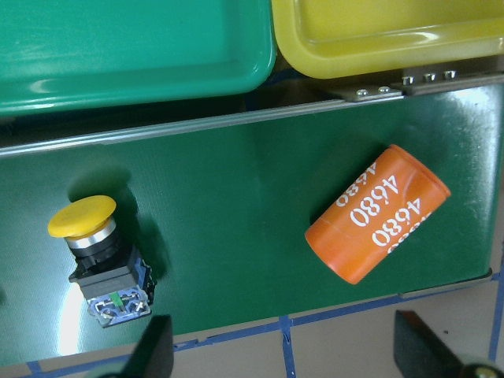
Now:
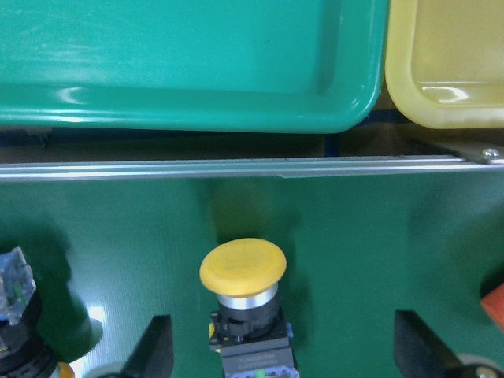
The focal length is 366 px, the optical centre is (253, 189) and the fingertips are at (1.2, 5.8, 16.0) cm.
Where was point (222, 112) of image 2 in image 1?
[149, 86]
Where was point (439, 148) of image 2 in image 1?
[331, 94]
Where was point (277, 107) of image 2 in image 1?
[194, 77]
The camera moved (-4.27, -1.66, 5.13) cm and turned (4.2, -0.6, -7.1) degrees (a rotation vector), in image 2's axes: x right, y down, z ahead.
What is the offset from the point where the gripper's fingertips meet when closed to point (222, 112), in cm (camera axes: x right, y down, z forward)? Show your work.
In image 1: (149, 86)
Lens distortion: small
Corrected for the turn = (149, 86) rotated by (-4.2, 0.6, 7.1) degrees = (167, 103)
Shift in x = 167 - 222 = -55 px
Pixels from centre = 167 - 253 = -86 px
Depth = (focal length * move right - pixels from centre * move ahead) / shift = (366 * (-4.27) - (-86) * 5.13) / (-55) = (-1562.82 - (-441.18)) / (-55) = -1121.64 / (-55) = 20.4 cm
Right of the camera = (x - centre x) * depth / focal length = (222 - 253) * 20.4 / 366 = -1.7 cm
Down from the camera = (y - centre y) * depth / focal length = (112 - 189) * 20.4 / 366 = -4.3 cm
From the fingertips = (right, down, depth) - fingertips = (-1.7, -4.3, 20.4) - (1.2, 5.8, 16.0) = (-2.9, -10.1, 4.4) cm
Is that point where the fingertips would close? no
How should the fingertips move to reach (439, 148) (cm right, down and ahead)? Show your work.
In image 1: (331, 94)
Lens distortion: small
Corrected for the turn = (331, 94) rotated by (-4.2, 0.6, 7.1) degrees = (343, 132)
Shift in x = 343 - 439 = -96 px
Pixels from centre = 343 - 253 = 90 px
Depth = (focal length * move right - pixels from centre * move ahead) / shift = (366 * (-4.27) - 90 * 5.13) / (-96) = (-1562.82 - 461.7) / (-96) = -2024.52 / (-96) = 21.1 cm
Right of the camera = (x - centre x) * depth / focal length = (439 - 253) * 21.1 / 366 = 10.7 cm
Down from the camera = (y - centre y) * depth / focal length = (148 - 189) * 21.1 / 366 = -2.4 cm
From the fingertips = (right, down, depth) - fingertips = (10.7, -2.4, 21.1) - (1.2, 5.8, 16.0) = (9.5, -8.2, 5.1) cm
Is that point where the fingertips would close? no
